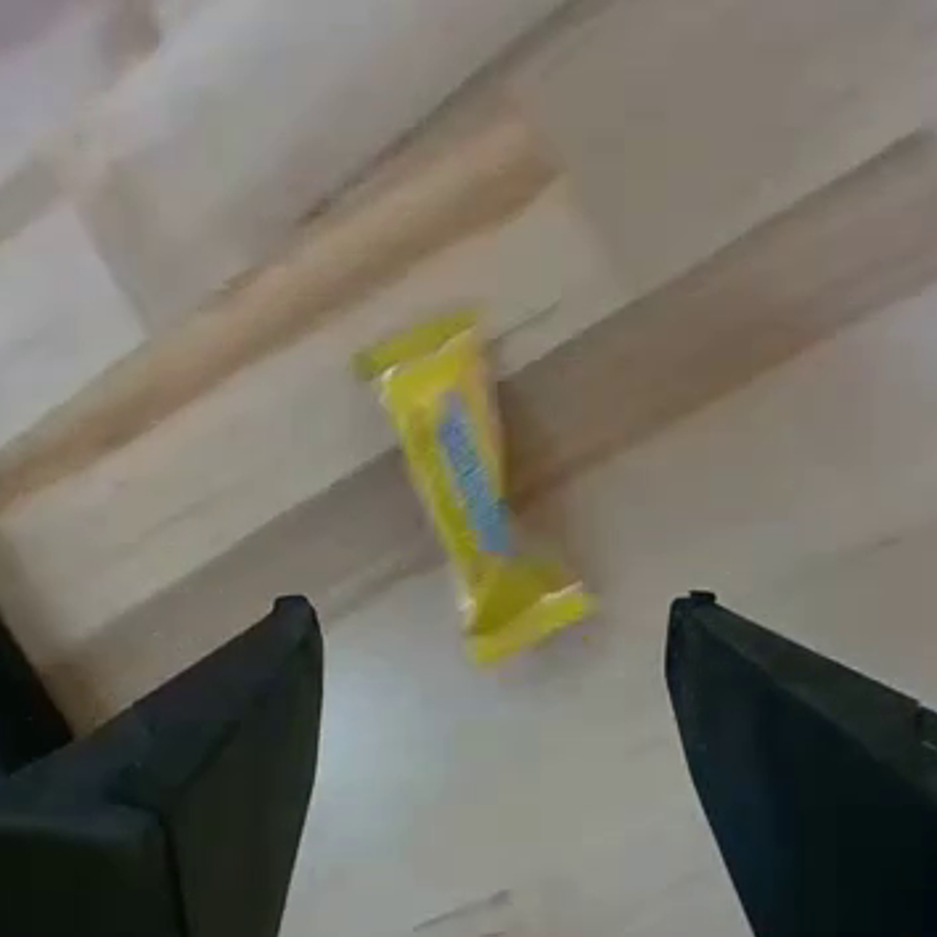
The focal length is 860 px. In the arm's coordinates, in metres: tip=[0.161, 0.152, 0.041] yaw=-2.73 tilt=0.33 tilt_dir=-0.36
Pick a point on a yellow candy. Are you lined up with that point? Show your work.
Yellow candy: pixel (469, 488)
Where the gripper would land: (541, 560)
Offset right in the image ≈ -0.011 m
Offset up in the image ≈ 0.014 m
Image right, in the arm's axes = (cos(yaw), sin(yaw)) = (cos(-2.73), sin(-2.73)) = (-0.916, -0.400)
Image up, in the arm's axes = (-sin(yaw), cos(yaw)) = (0.400, -0.916)
Move = offset right × image right + offset up × image up = -0.011 × (-0.916, -0.400) + 0.014 × (0.400, -0.916) = (0.016, -0.008) m
Goal = tip + move = (0.161, 0.152) + (0.016, -0.008) = (0.177, 0.144) m
Distance to move = √(0.016² + (-0.008)²) = 0.018 m
Lined up (within 0.02 m)? 0.018 < 0.02, so yes
